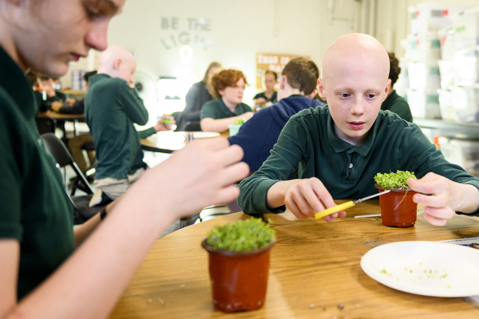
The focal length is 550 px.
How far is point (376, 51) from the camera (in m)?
1.254
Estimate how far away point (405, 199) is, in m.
1.079
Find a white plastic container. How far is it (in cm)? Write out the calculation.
Position in the image: (431, 16)
Endpoints: (411, 21), (466, 8)
Span in pixels = √((466 - 411)² + (21 - 8)²) = 57 px
Physical span ≈ 34.4 cm
Depth = focal length · physical span / span in pixels = 550 · 34.4 / 57 = 331.9 cm
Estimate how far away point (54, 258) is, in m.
0.771
